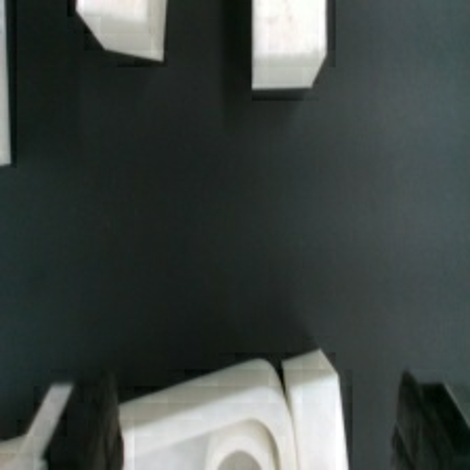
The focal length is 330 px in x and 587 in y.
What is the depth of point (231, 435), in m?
0.14
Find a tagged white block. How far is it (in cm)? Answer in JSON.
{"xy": [290, 36], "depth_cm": 14.1}
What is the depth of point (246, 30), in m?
0.17
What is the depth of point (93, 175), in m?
0.17
